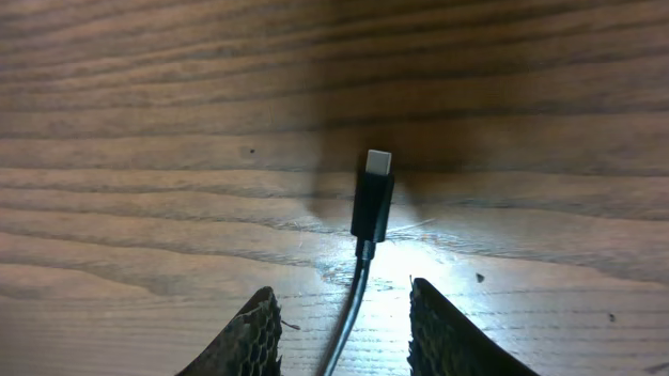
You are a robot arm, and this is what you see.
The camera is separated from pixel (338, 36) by 4.2in.
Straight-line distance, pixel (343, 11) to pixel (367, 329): 4.4in.
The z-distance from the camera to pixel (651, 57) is 3.6in.
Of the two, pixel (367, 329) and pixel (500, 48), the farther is pixel (367, 329).
